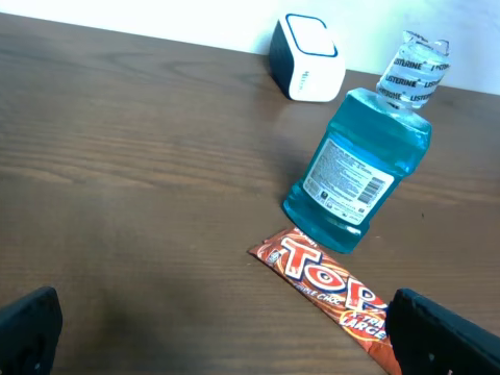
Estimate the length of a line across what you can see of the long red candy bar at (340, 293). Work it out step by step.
Actual size: about 3.7 cm
Edges: (324, 312), (354, 277)
Size in pixels = sqrt((354 - 324)^2 + (312 - 277)^2) = 46 px
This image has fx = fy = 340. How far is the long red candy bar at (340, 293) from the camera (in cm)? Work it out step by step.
Depth = focal length * actual size / size in pixels = 340 * 3.7 / 46 = 27.3 cm
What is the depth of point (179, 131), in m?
0.389
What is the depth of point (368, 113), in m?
0.237
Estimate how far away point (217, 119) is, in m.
0.426
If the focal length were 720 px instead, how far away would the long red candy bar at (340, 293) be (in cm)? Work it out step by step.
Depth = focal length * actual size / size in pixels = 720 * 3.7 / 46 = 57.9 cm
